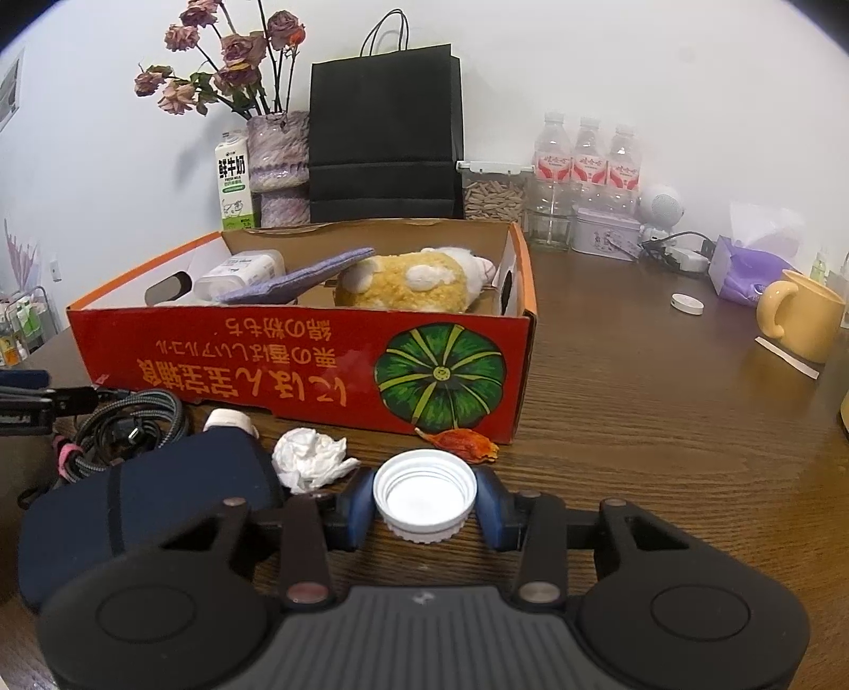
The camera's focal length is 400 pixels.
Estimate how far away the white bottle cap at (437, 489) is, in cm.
13.3
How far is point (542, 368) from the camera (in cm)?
26.1
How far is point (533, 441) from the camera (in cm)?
20.0
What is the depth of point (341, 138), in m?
0.551
